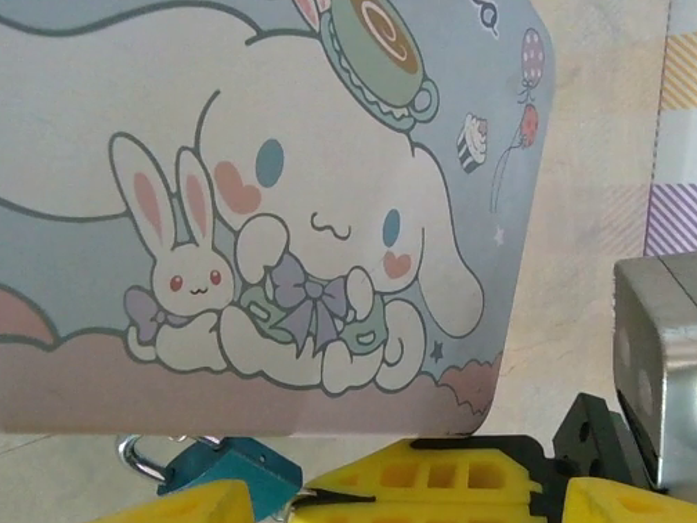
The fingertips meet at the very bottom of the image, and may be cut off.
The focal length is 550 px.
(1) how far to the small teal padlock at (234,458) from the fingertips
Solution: About 4.7 cm.
